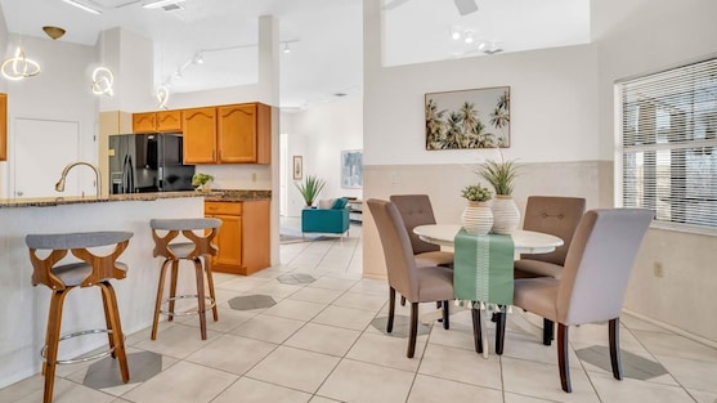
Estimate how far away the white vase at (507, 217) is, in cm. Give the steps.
Endpoints: (506, 195), (506, 234)
Actual size: about 27.1 cm
Size in pixels = 234 - 195 = 39 px
Focal length: about 380 px
Distance from the camera = focal length * actual size / size in pixels = 380 * 27.1 / 39 = 264.1 cm
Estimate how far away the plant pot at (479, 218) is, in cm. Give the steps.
Endpoints: (477, 201), (477, 235)
Actual size: about 22.7 cm
Size in pixels = 235 - 201 = 34 px
Distance from the camera = focal length * actual size / size in pixels = 380 * 22.7 / 34 = 253.7 cm
